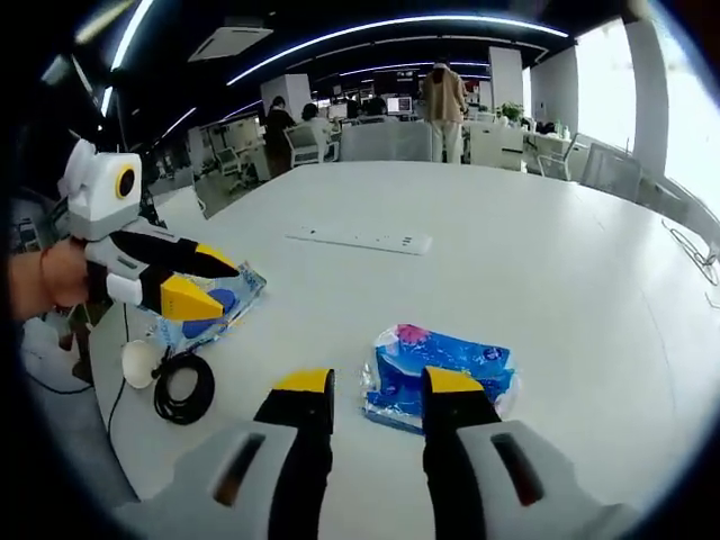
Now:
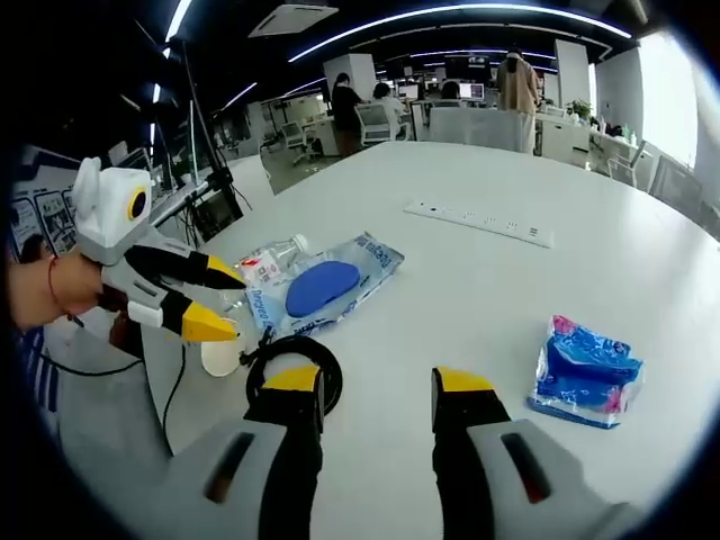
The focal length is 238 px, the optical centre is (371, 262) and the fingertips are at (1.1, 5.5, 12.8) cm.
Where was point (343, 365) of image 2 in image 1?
[217, 378]
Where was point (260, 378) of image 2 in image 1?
[164, 391]
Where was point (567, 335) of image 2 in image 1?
[415, 344]
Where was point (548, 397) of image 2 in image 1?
[384, 408]
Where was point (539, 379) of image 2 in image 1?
[370, 390]
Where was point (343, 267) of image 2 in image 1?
[225, 293]
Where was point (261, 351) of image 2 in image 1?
[163, 367]
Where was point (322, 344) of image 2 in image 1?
[204, 360]
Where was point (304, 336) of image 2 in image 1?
[192, 353]
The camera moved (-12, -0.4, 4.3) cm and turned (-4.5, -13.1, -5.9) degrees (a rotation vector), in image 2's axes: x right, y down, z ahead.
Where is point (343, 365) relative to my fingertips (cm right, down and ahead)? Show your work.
In image 1: (217, 378)
Lens distortion: too large to triangulate
Depth by eye ≈ 23.2 cm
Right of the camera ≈ -3.0 cm
Down from the camera ≈ 10.8 cm
Offset = (right, down, depth) - fingertips = (-3.0, 10.8, 23.2) - (1.1, 5.5, 12.8) = (-4.1, 5.3, 10.4) cm
Between the fingers? no
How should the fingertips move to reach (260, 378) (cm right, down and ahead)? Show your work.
In image 1: (164, 391)
Lens distortion: too large to triangulate
Depth by eye ≈ 22.0 cm
Right of the camera ≈ -12.4 cm
Down from the camera ≈ 12.9 cm
Offset = (right, down, depth) - fingertips = (-12.4, 12.9, 22.0) - (1.1, 5.5, 12.8) = (-13.5, 7.4, 9.2) cm
Between the fingers? no
